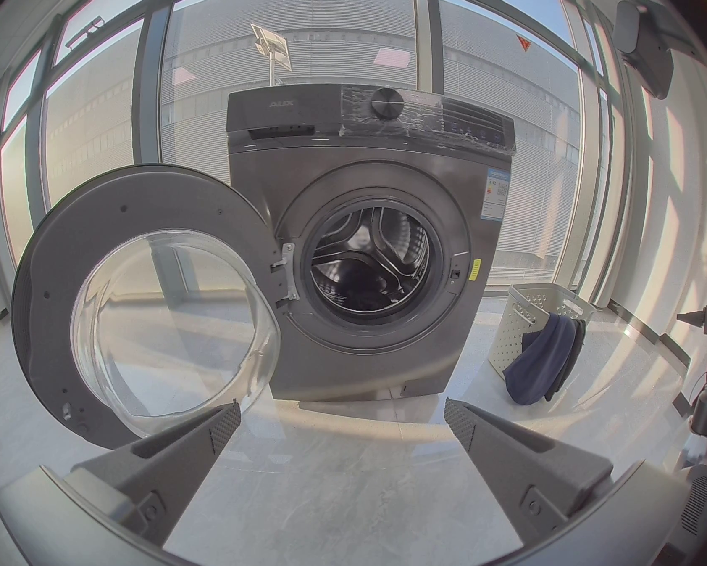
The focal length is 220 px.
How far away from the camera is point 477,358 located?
876 millimetres

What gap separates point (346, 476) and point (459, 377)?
566mm

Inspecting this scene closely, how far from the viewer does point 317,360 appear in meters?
0.564

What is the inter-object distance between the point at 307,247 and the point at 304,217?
2.40 inches

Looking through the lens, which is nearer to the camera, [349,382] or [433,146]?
[433,146]

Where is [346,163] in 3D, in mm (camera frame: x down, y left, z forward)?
(-219, 10, 371)

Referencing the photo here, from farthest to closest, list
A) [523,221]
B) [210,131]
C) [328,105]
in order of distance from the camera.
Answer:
[523,221] → [210,131] → [328,105]

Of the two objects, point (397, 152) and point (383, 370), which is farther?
point (383, 370)

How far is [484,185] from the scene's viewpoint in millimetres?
404

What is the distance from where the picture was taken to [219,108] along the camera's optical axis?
831mm

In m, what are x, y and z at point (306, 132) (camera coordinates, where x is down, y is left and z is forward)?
(-0.268, 0.079, 0.339)

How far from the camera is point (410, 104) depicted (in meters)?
0.328

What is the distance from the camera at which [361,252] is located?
716 mm

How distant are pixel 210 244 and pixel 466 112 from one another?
1.673 feet

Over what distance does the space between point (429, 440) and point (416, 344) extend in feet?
1.015

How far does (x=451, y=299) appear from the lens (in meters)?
0.521

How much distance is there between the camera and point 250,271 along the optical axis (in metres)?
0.342

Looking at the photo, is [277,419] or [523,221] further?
[523,221]

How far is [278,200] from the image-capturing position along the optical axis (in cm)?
39.0

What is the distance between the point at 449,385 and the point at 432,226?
62.2 centimetres

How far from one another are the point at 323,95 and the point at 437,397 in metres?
0.899

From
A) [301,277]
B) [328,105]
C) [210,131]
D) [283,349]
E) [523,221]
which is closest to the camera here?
[328,105]

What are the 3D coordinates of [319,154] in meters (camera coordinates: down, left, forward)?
(-0.231, 0.058, 0.358)
